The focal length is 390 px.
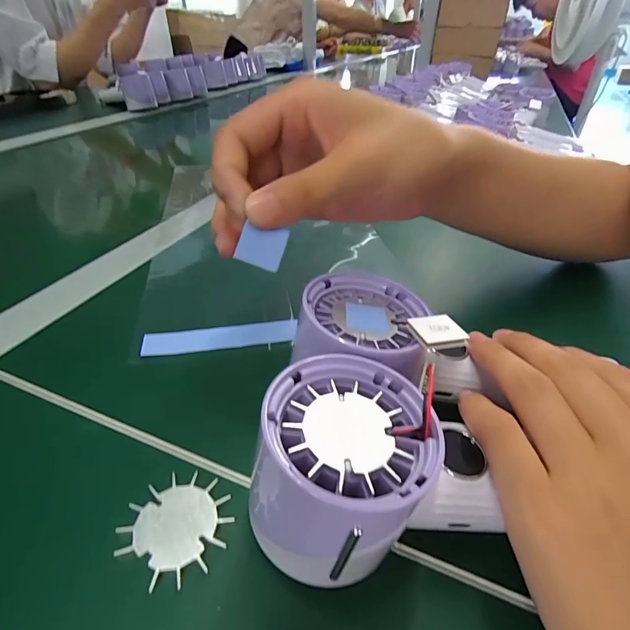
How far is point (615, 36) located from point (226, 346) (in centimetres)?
156.6

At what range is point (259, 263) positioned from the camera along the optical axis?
0.17 m

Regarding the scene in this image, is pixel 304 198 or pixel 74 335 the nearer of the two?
pixel 304 198

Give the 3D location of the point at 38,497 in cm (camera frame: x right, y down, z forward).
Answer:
(-36.5, 24.1, 51.3)

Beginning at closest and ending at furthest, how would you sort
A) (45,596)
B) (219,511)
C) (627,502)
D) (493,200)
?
(627,502), (219,511), (493,200), (45,596)

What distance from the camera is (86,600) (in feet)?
1.52

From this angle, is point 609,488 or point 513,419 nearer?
point 609,488

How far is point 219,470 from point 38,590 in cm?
46.3

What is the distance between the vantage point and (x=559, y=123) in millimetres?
731

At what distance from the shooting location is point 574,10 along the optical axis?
1.16 meters

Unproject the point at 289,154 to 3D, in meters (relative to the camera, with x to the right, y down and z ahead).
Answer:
(-0.013, -0.079, 0.191)

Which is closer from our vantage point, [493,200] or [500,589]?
[500,589]

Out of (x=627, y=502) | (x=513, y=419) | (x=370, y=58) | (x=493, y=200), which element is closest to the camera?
(x=627, y=502)

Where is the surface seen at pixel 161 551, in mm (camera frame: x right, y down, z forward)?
(-61, 93, 153)

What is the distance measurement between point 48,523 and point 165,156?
870 millimetres

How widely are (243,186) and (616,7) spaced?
4.938ft

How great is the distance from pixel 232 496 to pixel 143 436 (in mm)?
59

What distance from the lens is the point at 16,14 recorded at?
823 mm

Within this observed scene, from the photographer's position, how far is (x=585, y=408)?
0.14 m

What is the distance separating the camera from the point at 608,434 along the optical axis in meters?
0.13

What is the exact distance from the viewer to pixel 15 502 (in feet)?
1.64

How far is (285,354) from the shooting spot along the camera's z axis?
9.82 inches

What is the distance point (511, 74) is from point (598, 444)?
1788 mm
